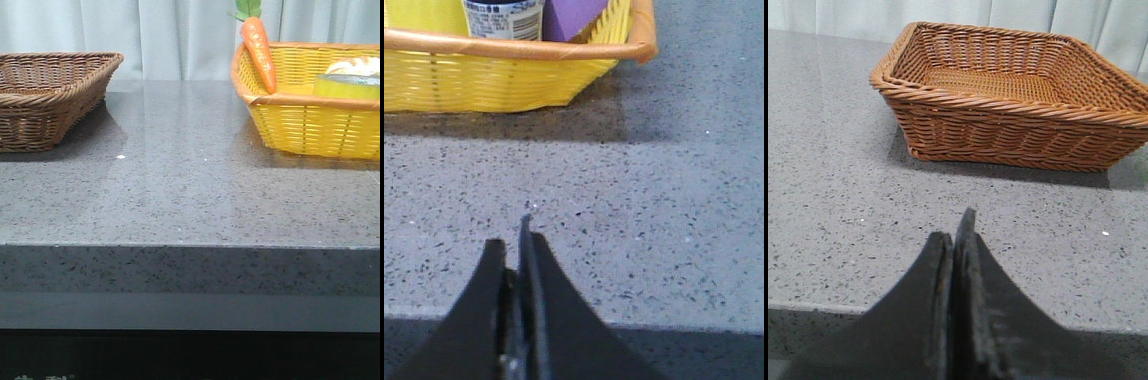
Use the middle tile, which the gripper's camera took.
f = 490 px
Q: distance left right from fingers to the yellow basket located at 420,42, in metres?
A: About 0.046 m left, I think.
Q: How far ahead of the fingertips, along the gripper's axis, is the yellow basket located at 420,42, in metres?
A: The yellow basket located at 420,42: 0.140 m.
